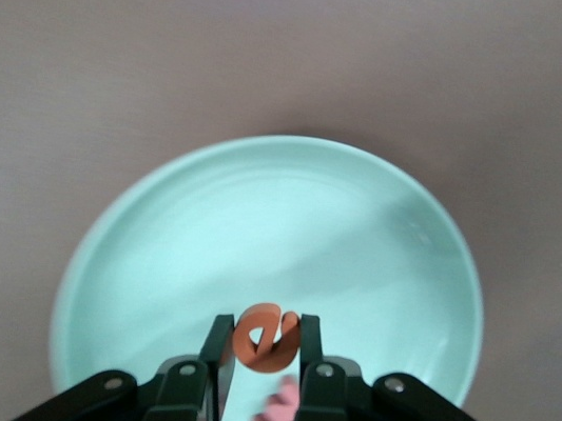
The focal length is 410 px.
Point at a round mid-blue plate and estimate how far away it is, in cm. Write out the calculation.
Pixel: (310, 225)
Endpoints: (72, 259), (476, 274)
Span in the image = √((476 − 72)² + (274 − 259)²) = 404 px
Real span ≈ 17.9 cm
Distance from the camera = focal length × real span ÷ span in the image = 410 × 17.9 ÷ 404 = 18.2 cm
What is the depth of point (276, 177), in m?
0.19
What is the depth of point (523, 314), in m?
0.23
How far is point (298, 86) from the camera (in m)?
0.20
